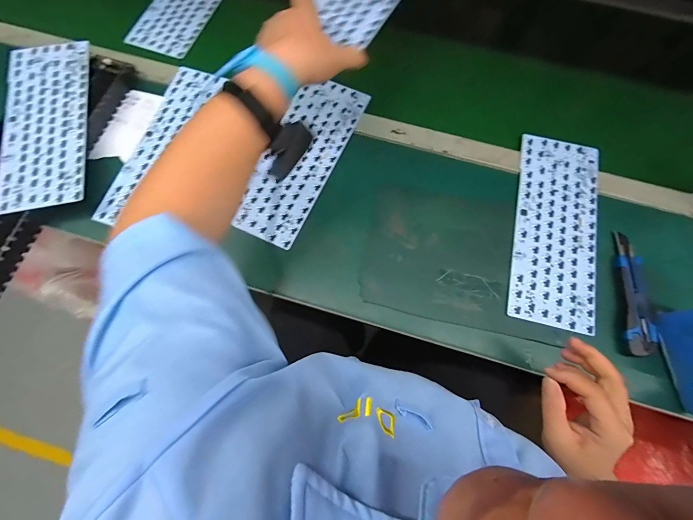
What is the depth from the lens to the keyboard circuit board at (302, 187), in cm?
51.4
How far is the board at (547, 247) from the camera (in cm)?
48.2
